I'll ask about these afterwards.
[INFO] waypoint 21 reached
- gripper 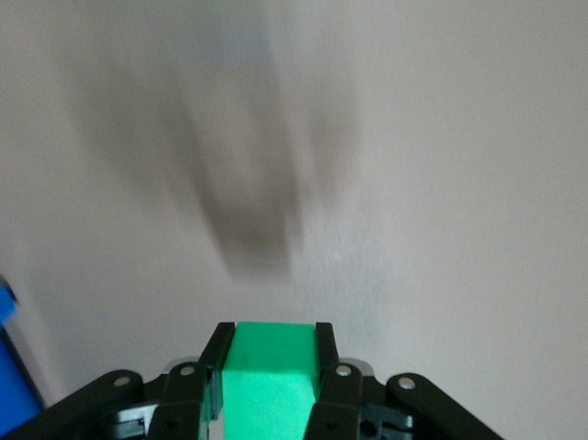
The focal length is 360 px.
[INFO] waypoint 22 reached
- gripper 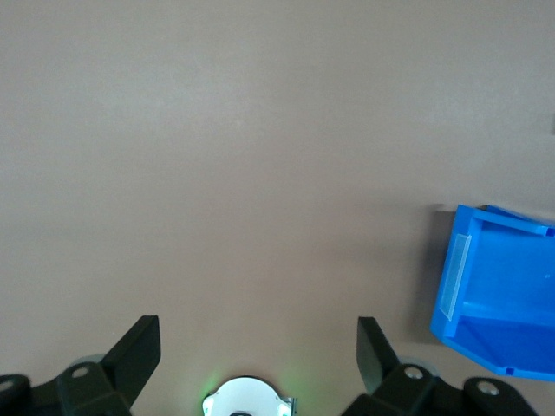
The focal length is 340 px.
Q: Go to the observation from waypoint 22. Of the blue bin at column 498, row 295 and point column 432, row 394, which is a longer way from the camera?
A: It's the blue bin at column 498, row 295.
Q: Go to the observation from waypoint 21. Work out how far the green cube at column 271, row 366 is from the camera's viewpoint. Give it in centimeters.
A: Approximately 11.8 cm.
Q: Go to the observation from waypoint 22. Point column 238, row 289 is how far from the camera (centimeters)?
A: Close to 65.2 cm.
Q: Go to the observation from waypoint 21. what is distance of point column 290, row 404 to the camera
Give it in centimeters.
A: I'd estimate 11.6 cm.
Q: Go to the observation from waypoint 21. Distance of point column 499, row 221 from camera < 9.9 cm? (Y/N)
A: N.
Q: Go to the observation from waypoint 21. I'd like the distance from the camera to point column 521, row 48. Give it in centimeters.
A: Maybe 15.1 cm.
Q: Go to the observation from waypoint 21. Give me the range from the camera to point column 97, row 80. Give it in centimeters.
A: I'd estimate 15.9 cm.
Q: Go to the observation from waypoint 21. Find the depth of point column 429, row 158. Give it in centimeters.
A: Looks like 17.0 cm.
